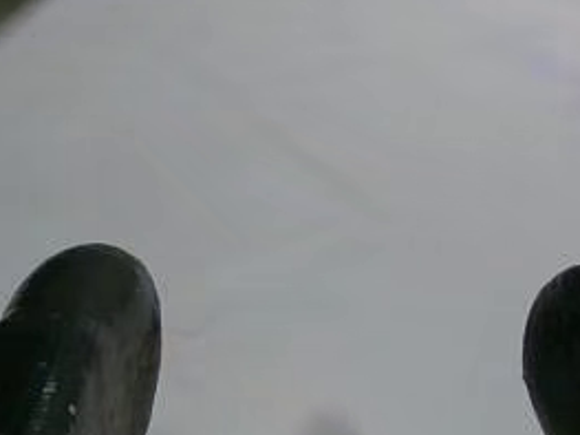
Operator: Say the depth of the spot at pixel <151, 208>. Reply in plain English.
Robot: The depth of the spot at pixel <151, 208> is 28.7 centimeters.
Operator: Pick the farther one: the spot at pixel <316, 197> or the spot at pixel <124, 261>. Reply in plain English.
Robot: Comparing how far the spot at pixel <316, 197> and the spot at pixel <124, 261> are from the camera, the farther is the spot at pixel <316, 197>.
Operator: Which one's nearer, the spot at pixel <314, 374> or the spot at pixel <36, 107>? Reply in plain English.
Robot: Of the spot at pixel <314, 374> and the spot at pixel <36, 107>, the one in front from the camera's view is the spot at pixel <314, 374>.
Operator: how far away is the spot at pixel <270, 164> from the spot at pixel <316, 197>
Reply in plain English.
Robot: The spot at pixel <270, 164> lies at a distance from the spot at pixel <316, 197> of about 2.6 centimeters.
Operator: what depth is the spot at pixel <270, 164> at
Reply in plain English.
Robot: The depth of the spot at pixel <270, 164> is 32.9 centimeters.
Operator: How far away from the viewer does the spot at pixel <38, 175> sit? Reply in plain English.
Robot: The spot at pixel <38, 175> is at a depth of 29.3 centimeters.
